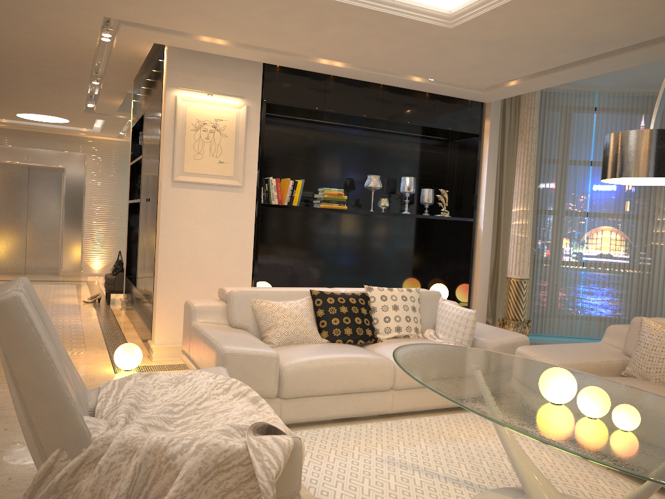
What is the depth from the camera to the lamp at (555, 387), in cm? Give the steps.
Opposite edges: (538, 385), (577, 385)
True size across the view ≈ 15.5 cm
Size in the image = 577 - 538 = 39 px
Focal length ≈ 580 px
Depth = focal length * true size / size in the image = 580 * 15.5 / 39 = 230.5 cm
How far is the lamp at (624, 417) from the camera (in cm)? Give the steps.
Opposite edges: (611, 417), (640, 417)
True size across the view ≈ 10.3 cm
Size in the image = 640 - 611 = 29 px
Depth = focal length * true size / size in the image = 580 * 10.3 / 29 = 206.0 cm
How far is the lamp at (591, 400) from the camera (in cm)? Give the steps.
Opposite edges: (577, 402), (611, 402)
True size across the view ≈ 12.7 cm
Size in the image = 611 - 577 = 34 px
Depth = focal length * true size / size in the image = 580 * 12.7 / 34 = 216.6 cm
